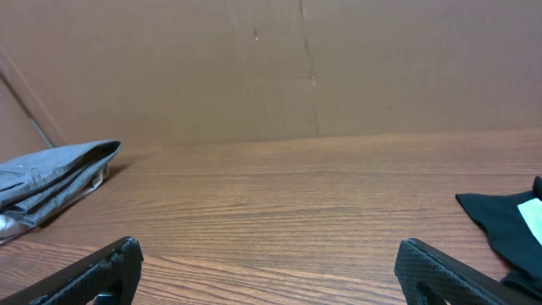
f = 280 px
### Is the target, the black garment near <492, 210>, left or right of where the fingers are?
right

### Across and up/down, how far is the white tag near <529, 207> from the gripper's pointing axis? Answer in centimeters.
29.1 centimeters right / 11.3 centimeters down

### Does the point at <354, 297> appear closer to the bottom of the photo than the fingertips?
yes

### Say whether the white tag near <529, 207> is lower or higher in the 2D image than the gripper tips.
higher

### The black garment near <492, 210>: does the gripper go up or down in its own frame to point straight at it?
down

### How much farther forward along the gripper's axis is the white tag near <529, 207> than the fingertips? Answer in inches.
7.1 inches

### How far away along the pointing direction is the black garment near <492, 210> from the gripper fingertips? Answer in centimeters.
19.9 centimeters

